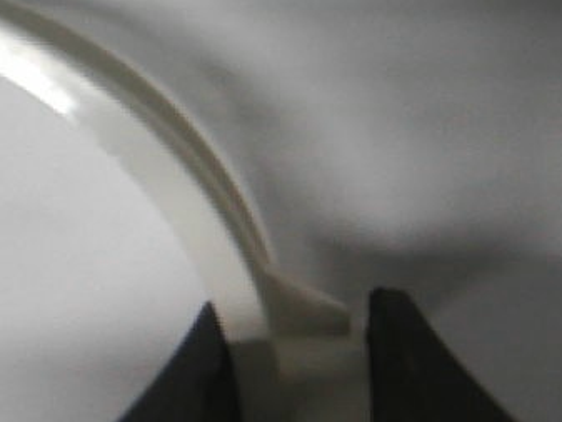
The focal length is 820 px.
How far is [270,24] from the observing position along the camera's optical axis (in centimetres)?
12.3

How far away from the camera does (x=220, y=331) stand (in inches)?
4.05

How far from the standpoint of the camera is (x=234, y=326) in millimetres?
103

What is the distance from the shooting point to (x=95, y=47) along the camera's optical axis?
0.107m

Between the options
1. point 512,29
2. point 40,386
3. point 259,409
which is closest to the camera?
point 259,409

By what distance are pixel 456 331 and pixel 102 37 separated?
0.237ft

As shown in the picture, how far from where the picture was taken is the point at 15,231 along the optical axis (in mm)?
136

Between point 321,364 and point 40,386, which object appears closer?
point 321,364

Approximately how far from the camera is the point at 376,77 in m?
0.124

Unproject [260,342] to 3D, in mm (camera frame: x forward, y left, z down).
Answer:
(103, 2, 16)

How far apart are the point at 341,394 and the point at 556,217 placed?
0.045 meters

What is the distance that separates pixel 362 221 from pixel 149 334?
0.040 metres

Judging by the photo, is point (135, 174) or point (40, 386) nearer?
point (135, 174)

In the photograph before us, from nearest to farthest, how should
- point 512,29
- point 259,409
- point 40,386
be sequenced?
point 259,409 < point 512,29 < point 40,386

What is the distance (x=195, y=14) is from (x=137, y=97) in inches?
1.12

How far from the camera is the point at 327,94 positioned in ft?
0.411

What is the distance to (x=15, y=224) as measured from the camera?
0.135 m

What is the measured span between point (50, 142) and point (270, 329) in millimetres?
51

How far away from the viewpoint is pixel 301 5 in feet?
0.401

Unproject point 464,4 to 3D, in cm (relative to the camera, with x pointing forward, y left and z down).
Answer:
(12.0, -2.7, -3.1)

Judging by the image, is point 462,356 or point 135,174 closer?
point 135,174

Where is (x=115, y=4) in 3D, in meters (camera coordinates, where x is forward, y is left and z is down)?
(0.125, 0.025, -0.032)
